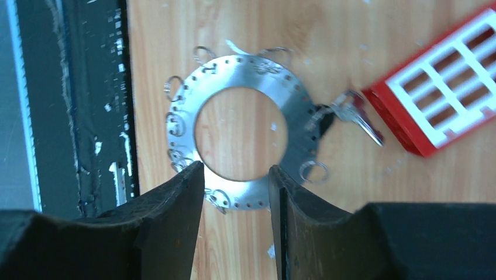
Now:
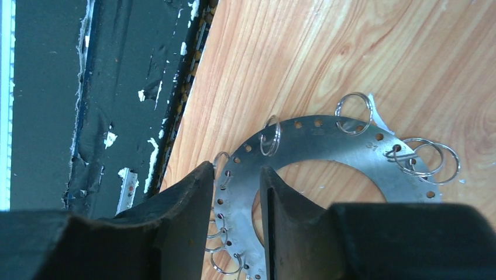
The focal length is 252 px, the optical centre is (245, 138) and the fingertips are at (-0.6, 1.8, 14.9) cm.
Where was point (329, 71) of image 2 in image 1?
[201, 38]
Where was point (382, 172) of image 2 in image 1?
[259, 81]
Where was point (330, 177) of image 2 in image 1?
[232, 100]
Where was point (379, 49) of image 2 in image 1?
[218, 14]
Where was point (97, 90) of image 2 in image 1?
[82, 117]
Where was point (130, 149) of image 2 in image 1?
[111, 147]
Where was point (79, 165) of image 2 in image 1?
[83, 176]
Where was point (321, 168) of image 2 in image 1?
[224, 97]
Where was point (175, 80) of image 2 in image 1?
[124, 88]
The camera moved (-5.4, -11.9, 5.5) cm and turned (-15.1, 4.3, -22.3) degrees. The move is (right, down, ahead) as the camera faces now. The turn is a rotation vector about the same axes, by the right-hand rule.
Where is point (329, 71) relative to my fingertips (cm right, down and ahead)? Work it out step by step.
In image 1: (201, 38)
Lens distortion: small
Corrected for the turn = (201, 38) rotated by (15.1, -4.3, 22.3) degrees = (236, -66)
Disparity in y = -66 − 71 = -137 px
Pixels from centre = -66 − 138 = -204 px
Depth = (focal length × move down − pixels from centre × move ahead) ÷ disparity = (252 × (-11.9) − (-204) × 5.5) ÷ (-137) = (-2998.8 − (-1122)) ÷ (-137) = -1876.8 ÷ (-137) = 13.7 cm
Right of the camera = (x − centre x) × depth ÷ focal length = (329 − 245) × 13.7 ÷ 252 = 4.6 cm
Down from the camera = (y − centre y) × depth ÷ focal length = (71 − 138) × 13.7 ÷ 252 = -3.6 cm
Offset = (right, down, depth) − fingertips = (4.6, -3.6, 13.7) − (-0.6, 1.8, 14.9) = (5.2, -5.4, -1.2) cm
Between the fingers? no
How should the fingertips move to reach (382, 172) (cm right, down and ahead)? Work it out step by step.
In image 1: (259, 81)
Lens distortion: small
Corrected for the turn = (259, 81) rotated by (15.1, -4.3, 22.3) degrees = (277, 14)
Disparity in y = 14 − 172 = -158 px
Pixels from centre = 14 − 138 = -124 px
Depth = (focal length × move down − pixels from centre × move ahead) ÷ disparity = (252 × (-11.9) − (-124) × 5.5) ÷ (-158) = (-2998.8 − (-682)) ÷ (-158) = -2316.8 ÷ (-158) = 14.7 cm
Right of the camera = (x − centre x) × depth ÷ focal length = (382 − 245) × 14.7 ÷ 252 = 8.0 cm
Down from the camera = (y − centre y) × depth ÷ focal length = (172 − 138) × 14.7 ÷ 252 = 2.0 cm
Offset = (right, down, depth) − fingertips = (8.0, 2.0, 14.7) − (-0.6, 1.8, 14.9) = (8.6, 0.2, -0.2) cm
Between the fingers? no
